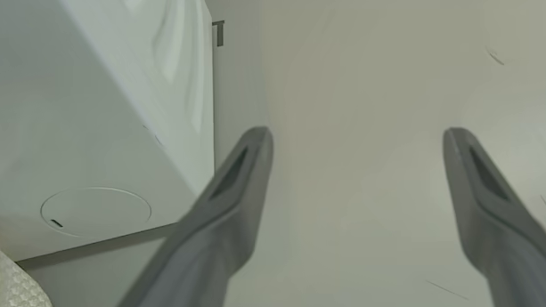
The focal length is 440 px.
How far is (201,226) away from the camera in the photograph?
8.6 cm

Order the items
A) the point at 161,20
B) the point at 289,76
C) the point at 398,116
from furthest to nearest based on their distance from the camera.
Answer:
1. the point at 289,76
2. the point at 398,116
3. the point at 161,20

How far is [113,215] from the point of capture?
54.8cm

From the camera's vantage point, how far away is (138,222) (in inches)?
22.22

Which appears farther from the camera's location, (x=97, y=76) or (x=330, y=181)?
(x=330, y=181)

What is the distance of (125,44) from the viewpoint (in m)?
0.43

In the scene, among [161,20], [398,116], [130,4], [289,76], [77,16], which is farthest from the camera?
[289,76]

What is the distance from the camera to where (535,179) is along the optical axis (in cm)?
52.8

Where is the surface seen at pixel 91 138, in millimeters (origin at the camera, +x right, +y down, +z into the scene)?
(-173, -16, 445)

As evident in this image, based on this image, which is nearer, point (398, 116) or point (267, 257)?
point (267, 257)

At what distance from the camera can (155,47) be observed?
516 millimetres

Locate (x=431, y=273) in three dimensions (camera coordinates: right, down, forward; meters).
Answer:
(0.183, 0.140, 0.492)

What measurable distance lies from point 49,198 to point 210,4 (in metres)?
0.64

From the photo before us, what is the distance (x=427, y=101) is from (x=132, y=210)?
17.62 inches

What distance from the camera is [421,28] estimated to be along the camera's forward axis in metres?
0.78

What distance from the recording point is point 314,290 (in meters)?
0.52

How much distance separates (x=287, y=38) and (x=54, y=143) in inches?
20.41

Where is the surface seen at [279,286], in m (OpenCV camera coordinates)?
(0.007, 0.158, 0.533)

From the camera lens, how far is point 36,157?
454mm

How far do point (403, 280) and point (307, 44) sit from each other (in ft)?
1.64

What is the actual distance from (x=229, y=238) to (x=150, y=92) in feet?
1.32

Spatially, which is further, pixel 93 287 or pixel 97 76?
pixel 93 287
